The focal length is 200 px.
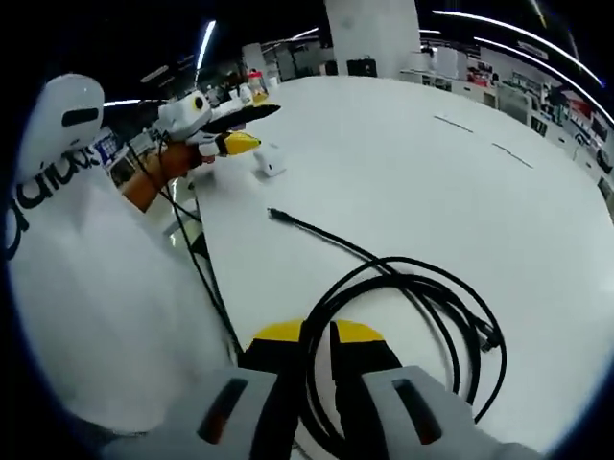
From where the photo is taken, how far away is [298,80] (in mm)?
1429

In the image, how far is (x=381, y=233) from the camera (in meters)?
0.192

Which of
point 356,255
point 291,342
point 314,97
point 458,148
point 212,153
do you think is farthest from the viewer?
point 314,97

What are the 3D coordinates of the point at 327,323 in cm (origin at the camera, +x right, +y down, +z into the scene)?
(0.7, 6.7, 14.0)

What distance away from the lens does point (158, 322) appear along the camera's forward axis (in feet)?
0.482

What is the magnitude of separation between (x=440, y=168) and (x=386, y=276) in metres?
0.210

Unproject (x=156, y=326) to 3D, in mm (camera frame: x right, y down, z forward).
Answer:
(-166, 95, 141)

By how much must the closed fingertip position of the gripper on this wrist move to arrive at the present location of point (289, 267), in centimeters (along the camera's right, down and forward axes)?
(-3.8, -2.4, 5.5)

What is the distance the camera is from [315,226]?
0.212 m

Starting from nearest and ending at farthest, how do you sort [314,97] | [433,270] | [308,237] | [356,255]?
[433,270], [356,255], [308,237], [314,97]

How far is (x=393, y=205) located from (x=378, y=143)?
0.550ft

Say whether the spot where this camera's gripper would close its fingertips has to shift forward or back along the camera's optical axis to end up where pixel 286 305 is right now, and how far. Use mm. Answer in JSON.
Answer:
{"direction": "forward", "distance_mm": 31}

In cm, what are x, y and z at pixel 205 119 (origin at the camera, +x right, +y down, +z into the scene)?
(-19.2, -19.5, 26.4)

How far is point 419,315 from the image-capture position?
13.4 cm

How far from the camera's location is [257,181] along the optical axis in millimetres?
293

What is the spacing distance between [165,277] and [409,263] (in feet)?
0.879

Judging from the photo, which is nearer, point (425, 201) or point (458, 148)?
point (425, 201)

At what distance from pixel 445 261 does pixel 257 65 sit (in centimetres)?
892.8

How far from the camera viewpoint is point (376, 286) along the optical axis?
0.503 feet

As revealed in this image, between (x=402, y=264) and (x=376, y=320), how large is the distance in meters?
0.056

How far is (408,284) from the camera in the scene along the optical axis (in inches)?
5.81

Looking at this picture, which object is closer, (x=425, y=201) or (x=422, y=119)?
(x=425, y=201)

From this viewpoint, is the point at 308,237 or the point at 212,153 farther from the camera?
the point at 212,153

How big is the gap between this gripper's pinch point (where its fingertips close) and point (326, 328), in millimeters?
21

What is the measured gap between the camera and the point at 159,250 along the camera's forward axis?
8.27 inches

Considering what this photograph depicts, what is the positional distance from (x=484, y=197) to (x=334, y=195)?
0.677 feet

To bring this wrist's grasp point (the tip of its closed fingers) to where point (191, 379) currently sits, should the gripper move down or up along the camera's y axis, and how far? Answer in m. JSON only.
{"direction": "down", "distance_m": 0.097}
